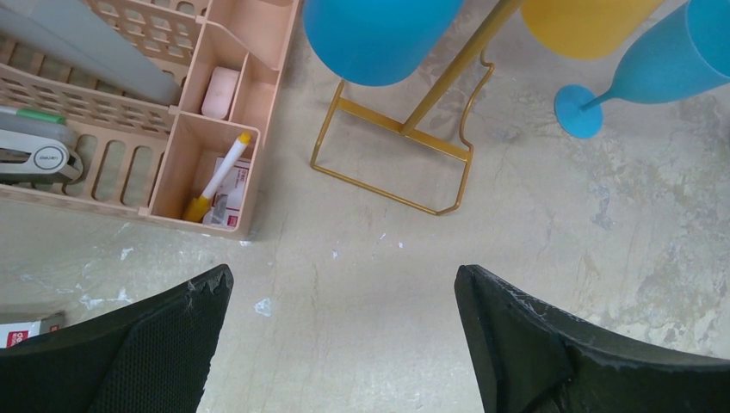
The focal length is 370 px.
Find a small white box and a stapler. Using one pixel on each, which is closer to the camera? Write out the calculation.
Small white box: pixel (221, 217), depth: about 34.0 cm
Stapler: pixel (39, 161), depth: about 29.9 cm
Compare the depths: 29.9 < 34.0
Closer to the camera: stapler
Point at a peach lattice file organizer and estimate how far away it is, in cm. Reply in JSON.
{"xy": [151, 148], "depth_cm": 34.6}
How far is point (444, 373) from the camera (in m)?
0.384
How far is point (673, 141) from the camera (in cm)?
51.4
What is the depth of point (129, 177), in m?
0.341
